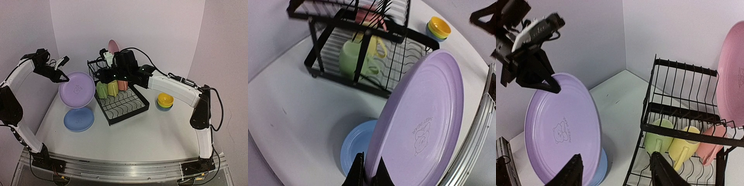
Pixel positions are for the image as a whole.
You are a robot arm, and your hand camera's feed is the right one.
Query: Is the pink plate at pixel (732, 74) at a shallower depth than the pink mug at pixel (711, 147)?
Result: yes
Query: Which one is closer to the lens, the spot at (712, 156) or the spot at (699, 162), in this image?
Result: spot at (712, 156)
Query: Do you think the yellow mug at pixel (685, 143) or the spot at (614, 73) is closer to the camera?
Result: yellow mug at pixel (685, 143)
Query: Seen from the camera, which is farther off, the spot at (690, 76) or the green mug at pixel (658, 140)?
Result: spot at (690, 76)
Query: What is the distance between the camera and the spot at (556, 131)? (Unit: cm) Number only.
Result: 21.7
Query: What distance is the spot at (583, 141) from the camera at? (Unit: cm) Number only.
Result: 17.5
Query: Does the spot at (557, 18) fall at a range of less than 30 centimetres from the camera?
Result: yes
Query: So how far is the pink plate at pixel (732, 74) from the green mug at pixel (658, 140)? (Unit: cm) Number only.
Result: 23.7
